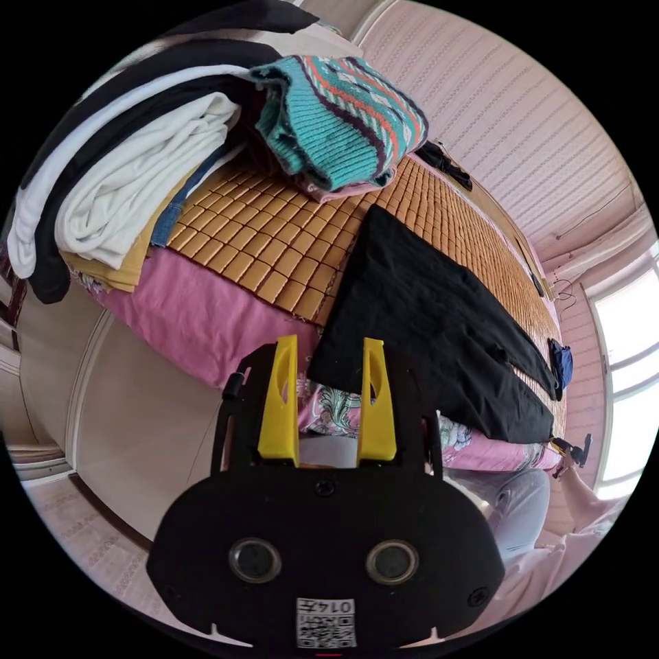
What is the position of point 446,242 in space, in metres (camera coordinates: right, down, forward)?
(0.299, -0.243, 0.418)

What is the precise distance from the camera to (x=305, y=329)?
0.237 m

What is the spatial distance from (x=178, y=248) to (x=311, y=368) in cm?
25.3

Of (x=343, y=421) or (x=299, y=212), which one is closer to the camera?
(x=343, y=421)

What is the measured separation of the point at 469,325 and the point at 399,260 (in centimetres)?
19.0

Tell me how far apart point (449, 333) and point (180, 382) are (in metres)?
0.911

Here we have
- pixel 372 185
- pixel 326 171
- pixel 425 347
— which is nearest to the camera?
pixel 326 171

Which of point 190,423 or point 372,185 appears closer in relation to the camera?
point 372,185

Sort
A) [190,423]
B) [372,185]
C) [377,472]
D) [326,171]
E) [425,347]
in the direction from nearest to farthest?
[377,472], [326,171], [425,347], [372,185], [190,423]

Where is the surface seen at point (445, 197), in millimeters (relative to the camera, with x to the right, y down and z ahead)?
(444, -538, 557)

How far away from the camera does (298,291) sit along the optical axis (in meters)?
0.245

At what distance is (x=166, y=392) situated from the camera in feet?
1.978

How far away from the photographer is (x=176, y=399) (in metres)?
0.613

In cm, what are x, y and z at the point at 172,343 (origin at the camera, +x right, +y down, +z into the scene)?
(-20.4, 1.0, 19.8)

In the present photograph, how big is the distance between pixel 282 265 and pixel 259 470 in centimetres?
24.7

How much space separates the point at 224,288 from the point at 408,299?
0.269 metres

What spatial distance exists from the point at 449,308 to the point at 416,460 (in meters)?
0.340

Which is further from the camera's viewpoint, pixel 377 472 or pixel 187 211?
pixel 187 211

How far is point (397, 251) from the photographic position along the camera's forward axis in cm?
31.7

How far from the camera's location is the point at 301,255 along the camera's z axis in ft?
0.865

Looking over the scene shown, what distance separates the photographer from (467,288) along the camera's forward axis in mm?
361

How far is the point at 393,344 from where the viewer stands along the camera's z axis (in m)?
0.264

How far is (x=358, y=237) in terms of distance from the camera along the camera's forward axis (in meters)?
0.300
